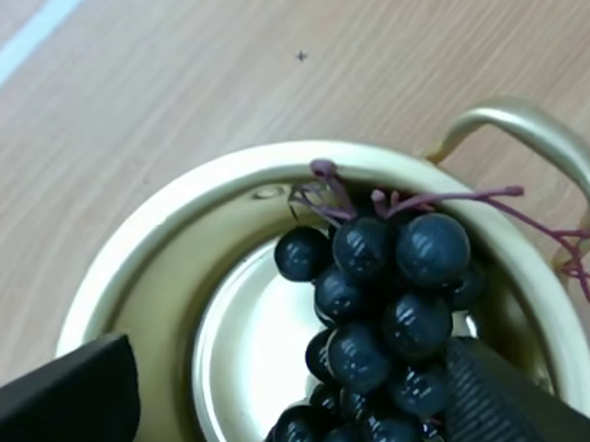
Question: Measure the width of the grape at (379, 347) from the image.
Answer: 17 millimeters

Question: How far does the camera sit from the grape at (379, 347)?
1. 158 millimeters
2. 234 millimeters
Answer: 1. 158 millimeters

